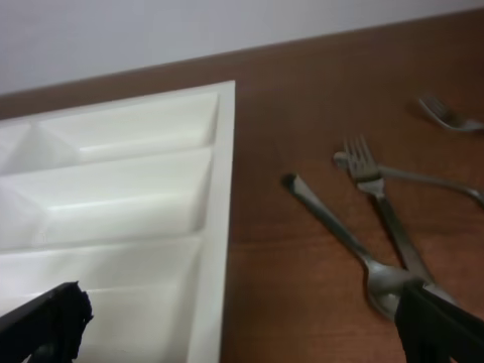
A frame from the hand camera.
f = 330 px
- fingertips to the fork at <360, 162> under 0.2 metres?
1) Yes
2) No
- 2
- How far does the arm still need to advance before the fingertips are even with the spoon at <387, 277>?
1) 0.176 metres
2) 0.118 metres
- 2
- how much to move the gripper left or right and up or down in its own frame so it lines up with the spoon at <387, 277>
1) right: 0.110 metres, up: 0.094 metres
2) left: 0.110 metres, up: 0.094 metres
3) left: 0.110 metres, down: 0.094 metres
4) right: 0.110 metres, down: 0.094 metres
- 4
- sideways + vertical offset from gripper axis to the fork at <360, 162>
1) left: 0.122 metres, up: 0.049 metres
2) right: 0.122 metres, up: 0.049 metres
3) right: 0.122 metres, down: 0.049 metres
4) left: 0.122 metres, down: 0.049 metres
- 3
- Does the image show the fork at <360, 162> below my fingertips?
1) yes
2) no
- 2
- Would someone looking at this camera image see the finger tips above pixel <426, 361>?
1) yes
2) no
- 1
